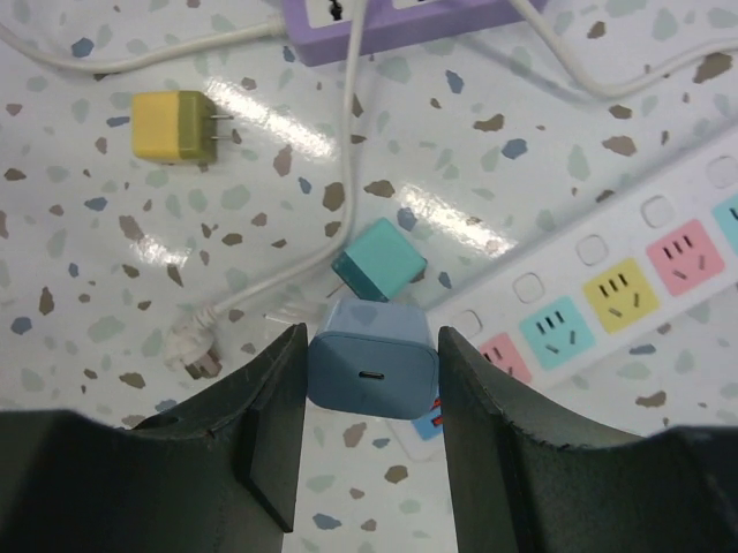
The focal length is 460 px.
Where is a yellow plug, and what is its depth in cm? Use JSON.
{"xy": [173, 125], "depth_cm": 27.3}
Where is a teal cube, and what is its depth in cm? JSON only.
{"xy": [381, 259], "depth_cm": 27.1}
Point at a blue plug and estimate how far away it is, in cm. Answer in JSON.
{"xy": [371, 375], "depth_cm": 14.4}
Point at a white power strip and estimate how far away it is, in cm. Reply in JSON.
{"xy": [594, 251], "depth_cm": 25.9}
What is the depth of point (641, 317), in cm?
26.0
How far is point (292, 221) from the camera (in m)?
0.299
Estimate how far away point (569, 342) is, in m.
0.264
